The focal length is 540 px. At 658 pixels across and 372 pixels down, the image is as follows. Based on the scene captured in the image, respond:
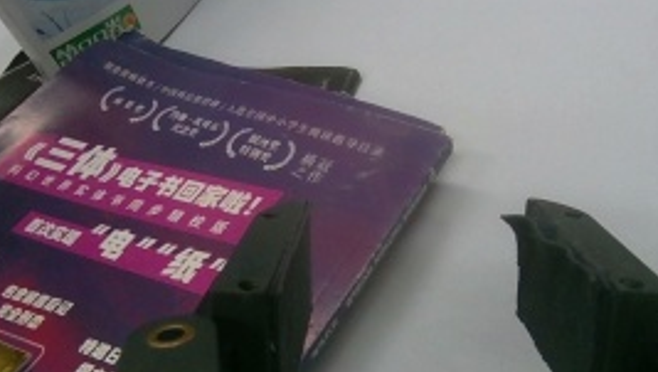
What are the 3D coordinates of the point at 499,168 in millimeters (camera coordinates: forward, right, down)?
(187, 60, -6)

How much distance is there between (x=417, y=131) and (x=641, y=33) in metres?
0.104

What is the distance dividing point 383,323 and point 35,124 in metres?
0.197

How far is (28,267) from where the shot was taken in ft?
0.686

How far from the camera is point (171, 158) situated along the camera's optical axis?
0.228m

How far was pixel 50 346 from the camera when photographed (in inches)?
7.22

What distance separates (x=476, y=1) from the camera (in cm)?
25.7

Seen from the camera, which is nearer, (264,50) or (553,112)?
(553,112)

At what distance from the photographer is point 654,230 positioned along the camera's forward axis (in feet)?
0.506

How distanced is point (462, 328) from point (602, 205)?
62 millimetres

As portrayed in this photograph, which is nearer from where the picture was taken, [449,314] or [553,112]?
[449,314]

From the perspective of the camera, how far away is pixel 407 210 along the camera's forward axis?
0.180 metres

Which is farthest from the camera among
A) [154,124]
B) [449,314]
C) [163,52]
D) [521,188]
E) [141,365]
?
[163,52]

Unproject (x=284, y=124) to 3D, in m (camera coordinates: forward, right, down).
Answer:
(0.222, -0.018, -0.025)

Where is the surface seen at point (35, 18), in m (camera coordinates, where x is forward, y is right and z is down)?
(0.276, -0.143, -0.082)

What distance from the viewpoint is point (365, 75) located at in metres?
0.243

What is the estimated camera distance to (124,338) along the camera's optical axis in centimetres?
17.7

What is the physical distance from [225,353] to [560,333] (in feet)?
0.168

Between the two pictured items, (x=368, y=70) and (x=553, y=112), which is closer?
(x=553, y=112)

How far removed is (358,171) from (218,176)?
5.7 cm

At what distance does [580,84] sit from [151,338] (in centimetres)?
18.9

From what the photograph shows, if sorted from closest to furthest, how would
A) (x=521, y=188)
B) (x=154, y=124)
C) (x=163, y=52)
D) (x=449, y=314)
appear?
(x=449, y=314) < (x=521, y=188) < (x=154, y=124) < (x=163, y=52)

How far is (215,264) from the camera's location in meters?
0.187
